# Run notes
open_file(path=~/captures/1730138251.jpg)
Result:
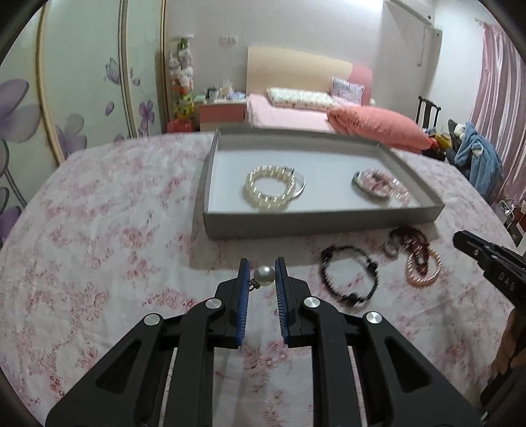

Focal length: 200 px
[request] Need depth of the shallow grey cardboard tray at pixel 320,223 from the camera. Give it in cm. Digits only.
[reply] 18.8
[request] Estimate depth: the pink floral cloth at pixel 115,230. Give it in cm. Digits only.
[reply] 18.1
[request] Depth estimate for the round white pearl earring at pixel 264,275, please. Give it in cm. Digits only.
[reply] 12.0
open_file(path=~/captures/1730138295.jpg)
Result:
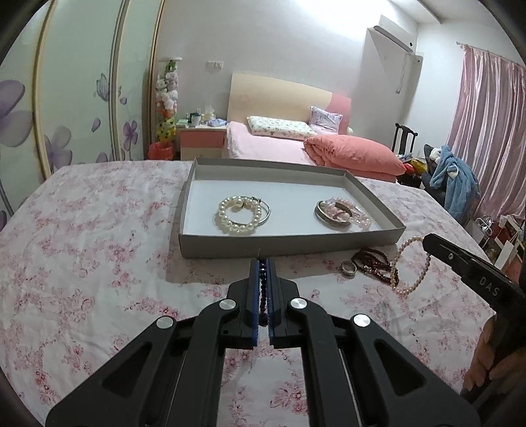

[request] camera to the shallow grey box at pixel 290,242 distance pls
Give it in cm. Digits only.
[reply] 21.8
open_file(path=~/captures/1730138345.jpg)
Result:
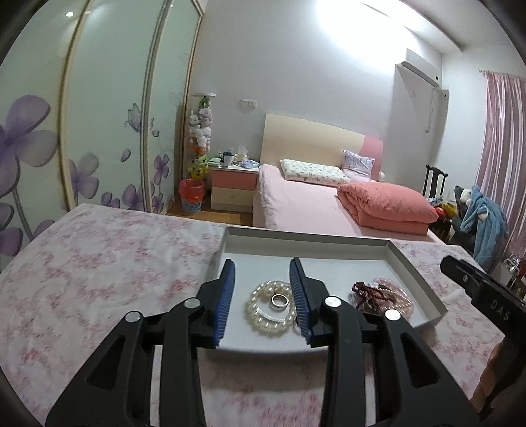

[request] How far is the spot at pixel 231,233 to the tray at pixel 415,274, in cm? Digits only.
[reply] 33.2
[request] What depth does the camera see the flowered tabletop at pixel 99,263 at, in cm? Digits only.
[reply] 22.8
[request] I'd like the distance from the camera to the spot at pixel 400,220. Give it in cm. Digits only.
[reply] 113.8
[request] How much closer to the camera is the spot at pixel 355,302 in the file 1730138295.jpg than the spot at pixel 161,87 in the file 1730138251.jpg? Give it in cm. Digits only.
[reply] 144.6
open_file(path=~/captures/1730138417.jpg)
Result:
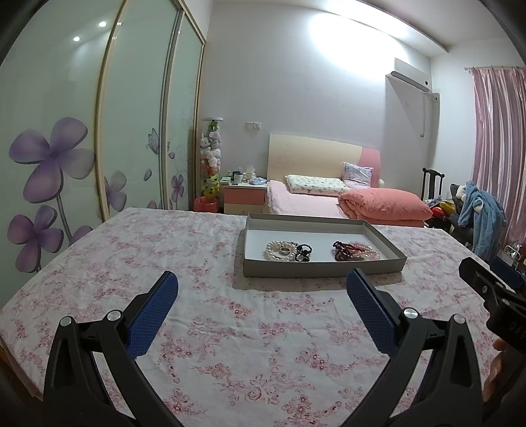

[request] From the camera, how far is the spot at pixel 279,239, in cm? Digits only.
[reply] 46.0
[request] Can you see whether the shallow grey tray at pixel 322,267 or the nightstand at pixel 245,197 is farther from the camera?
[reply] nightstand
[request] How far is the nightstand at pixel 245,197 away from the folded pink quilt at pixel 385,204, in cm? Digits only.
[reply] 139.0
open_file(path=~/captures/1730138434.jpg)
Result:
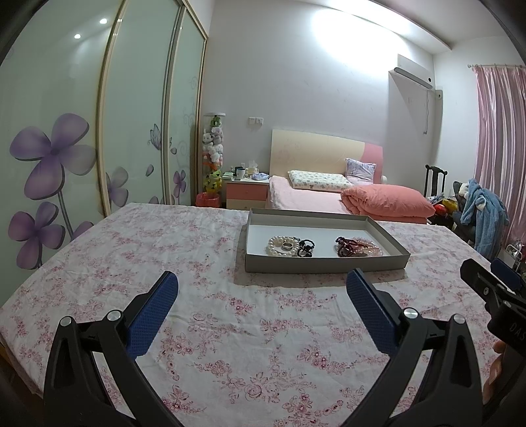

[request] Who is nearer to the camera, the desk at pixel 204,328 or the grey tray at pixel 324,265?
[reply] desk
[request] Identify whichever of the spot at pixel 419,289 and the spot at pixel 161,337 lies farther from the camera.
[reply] spot at pixel 419,289
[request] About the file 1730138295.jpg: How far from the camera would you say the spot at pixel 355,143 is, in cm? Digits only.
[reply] 128.1
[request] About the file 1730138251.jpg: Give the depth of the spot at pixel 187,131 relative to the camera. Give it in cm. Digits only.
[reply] 174.8
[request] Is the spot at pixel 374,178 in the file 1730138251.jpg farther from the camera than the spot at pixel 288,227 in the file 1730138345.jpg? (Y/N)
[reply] N.
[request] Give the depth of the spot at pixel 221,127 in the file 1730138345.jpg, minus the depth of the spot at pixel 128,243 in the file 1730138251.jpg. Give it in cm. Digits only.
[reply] 186.5
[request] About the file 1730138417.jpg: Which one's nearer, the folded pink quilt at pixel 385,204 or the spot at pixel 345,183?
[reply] folded pink quilt at pixel 385,204
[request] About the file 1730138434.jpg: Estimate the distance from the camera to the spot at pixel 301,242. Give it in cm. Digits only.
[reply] 40.4
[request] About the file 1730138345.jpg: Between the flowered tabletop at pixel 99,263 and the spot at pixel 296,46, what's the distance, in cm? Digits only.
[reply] 249.7
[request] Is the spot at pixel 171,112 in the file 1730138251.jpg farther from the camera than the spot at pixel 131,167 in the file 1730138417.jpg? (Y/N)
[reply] Y.
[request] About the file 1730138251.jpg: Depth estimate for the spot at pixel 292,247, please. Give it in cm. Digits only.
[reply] 18.8
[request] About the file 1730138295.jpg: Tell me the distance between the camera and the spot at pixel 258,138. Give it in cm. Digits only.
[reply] 168.9
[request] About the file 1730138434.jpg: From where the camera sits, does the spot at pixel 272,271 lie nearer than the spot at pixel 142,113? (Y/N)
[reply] Y.
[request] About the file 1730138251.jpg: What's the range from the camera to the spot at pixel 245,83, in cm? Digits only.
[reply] 183.9
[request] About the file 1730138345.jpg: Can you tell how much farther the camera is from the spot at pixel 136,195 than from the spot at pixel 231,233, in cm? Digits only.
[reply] 95.1
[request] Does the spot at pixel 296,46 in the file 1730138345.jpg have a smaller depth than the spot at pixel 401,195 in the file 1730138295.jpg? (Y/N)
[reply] N.
